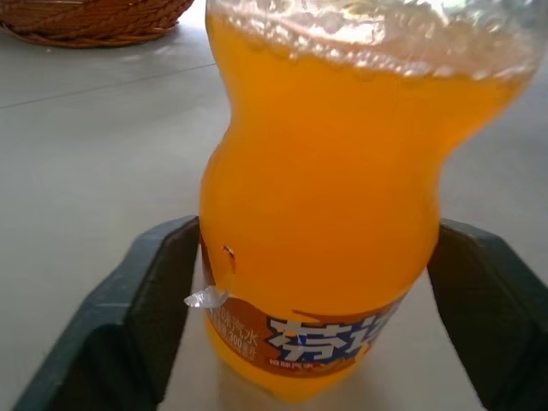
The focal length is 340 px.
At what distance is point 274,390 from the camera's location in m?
0.105

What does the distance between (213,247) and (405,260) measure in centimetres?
4.3

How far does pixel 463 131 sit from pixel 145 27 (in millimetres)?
361

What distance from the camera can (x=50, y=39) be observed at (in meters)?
0.305

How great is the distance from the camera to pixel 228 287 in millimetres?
80

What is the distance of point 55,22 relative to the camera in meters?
0.286

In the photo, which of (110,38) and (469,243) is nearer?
(469,243)

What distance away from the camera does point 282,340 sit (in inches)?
3.24

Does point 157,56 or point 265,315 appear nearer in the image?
point 265,315

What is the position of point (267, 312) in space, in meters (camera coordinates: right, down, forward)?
(-0.002, 0.025, 0.078)

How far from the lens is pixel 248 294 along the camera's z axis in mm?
77

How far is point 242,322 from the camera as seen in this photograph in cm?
8.5

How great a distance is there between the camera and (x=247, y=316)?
82mm

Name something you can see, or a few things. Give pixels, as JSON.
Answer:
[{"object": "bottle", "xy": [321, 206]}]

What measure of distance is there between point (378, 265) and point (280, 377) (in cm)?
4.7

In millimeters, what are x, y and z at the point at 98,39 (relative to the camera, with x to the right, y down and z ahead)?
(-168, -156, 316)

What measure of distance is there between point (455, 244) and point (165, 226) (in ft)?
0.228
